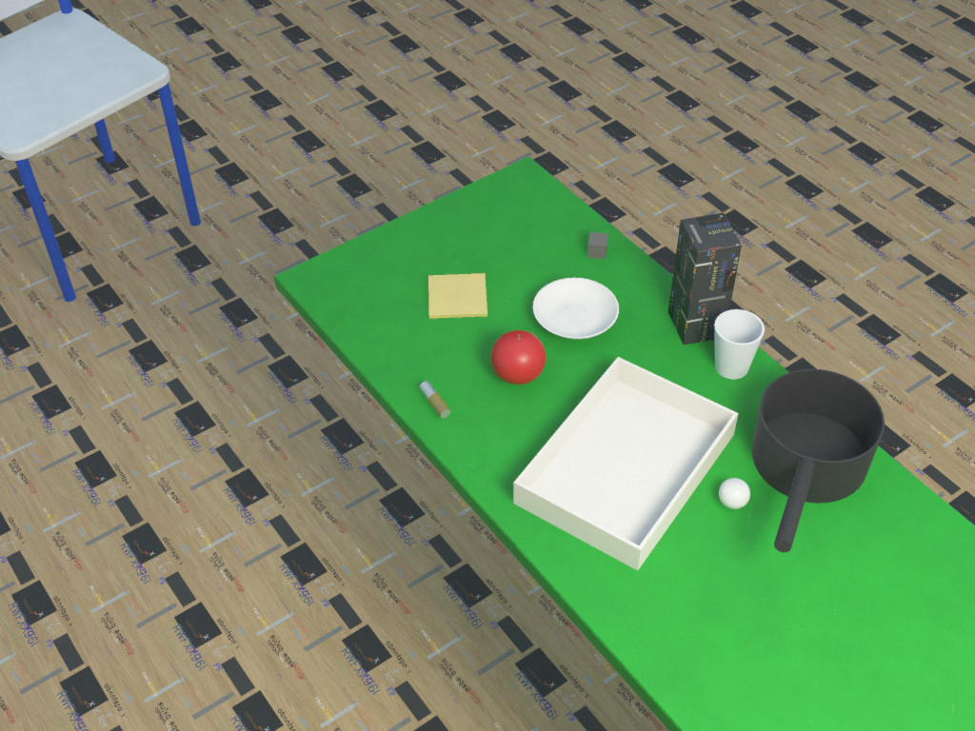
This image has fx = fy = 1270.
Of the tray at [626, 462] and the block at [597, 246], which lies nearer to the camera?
Going with the tray.

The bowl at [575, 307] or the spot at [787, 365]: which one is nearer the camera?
Pretty sure it's the bowl at [575, 307].

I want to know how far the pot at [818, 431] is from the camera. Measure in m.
1.85m.

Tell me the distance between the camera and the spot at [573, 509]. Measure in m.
The camera is 1.76m from the spot at [573, 509].

